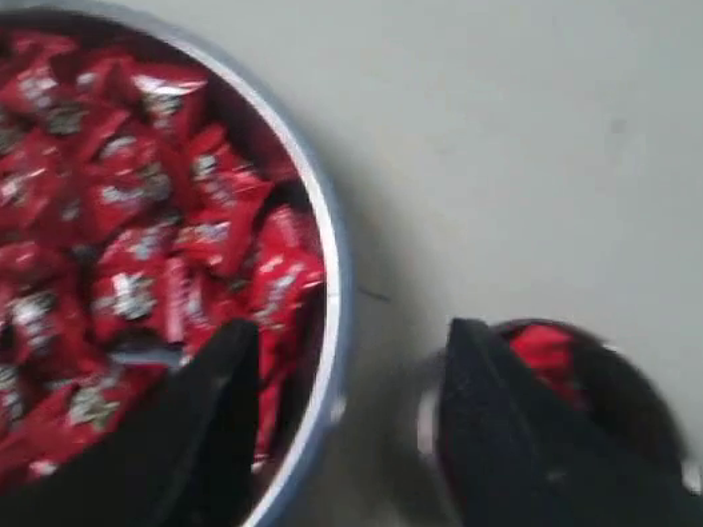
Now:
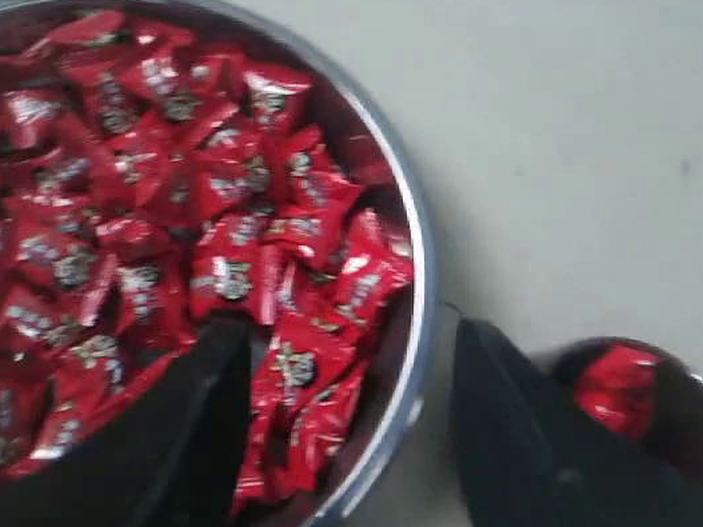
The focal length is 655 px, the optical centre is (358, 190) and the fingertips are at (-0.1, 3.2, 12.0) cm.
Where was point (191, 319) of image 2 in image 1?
[94, 344]
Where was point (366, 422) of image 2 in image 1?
[289, 430]
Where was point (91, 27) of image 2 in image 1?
out of view
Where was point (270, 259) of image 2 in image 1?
[176, 271]
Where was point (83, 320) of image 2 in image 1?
out of view
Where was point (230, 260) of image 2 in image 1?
[131, 277]
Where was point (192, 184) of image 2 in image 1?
[84, 200]
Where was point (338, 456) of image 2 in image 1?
[261, 472]
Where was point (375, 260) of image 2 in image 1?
[289, 260]
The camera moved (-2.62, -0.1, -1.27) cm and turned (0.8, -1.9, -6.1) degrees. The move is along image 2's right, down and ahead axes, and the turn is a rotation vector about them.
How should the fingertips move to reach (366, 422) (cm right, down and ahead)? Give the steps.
Match in image 1: (289, 430)
Lens distortion: small
Corrected for the turn = (289, 430) rotated by (-0.8, 1.9, 6.1) degrees = (285, 432)
Shift in x = 285 - 366 = -81 px
Pixels from centre = 285 - 358 = -73 px
Depth = (focal length * move right - pixels from centre * move ahead) / shift = (655 * (-2.62) - (-73) * (-1.27)) / (-81) = (-1716.1 - 92.71) / (-81) = -1808.81 / (-81) = 22.3 cm
Right of the camera = (x - centre x) * depth / focal length = (366 - 358) * 22.3 / 655 = 0.3 cm
Down from the camera = (y - centre y) * depth / focal length = (422 - 190) * 22.3 / 655 = 7.9 cm
Offset = (right, down, depth) - fingertips = (0.3, 7.9, 22.3) - (-0.1, 3.2, 12.0) = (0.4, 4.7, 10.3) cm
If I closed now, would that point be between the fingertips? no
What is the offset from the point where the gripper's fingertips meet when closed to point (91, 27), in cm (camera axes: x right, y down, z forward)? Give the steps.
Match in image 1: out of view, so can't triangulate
Depth by eye: about 26.7 cm
Right of the camera = (x - centre x) * depth / focal length = (91 - 358) * 26.7 / 655 = -10.9 cm
Down from the camera = (y - centre y) * depth / focal length = (27 - 190) * 26.7 / 655 = -6.6 cm
Offset = (right, down, depth) - fingertips = (-10.9, -6.6, 26.7) - (-0.1, 3.2, 12.0) = (-10.8, -9.8, 14.7) cm
If I closed now, would that point be between the fingertips? no
